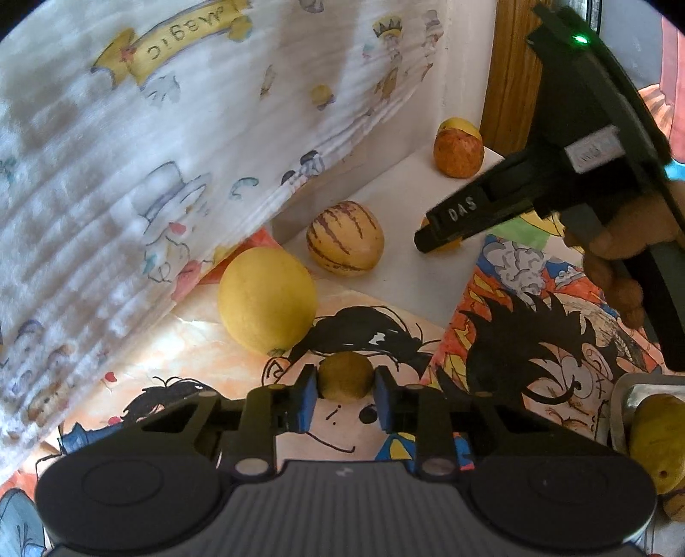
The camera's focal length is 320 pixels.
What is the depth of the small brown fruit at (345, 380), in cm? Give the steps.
Actual size ≈ 2.4 cm
Edges: (345, 351), (345, 404)
Apparent size = 404 - 351 = 53 px
Distance from the camera = focal length × actual size / apparent size = 320 × 2.4 / 53 = 14.5 cm
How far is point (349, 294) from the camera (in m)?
0.213
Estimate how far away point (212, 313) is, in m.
0.188
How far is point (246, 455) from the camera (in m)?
0.064
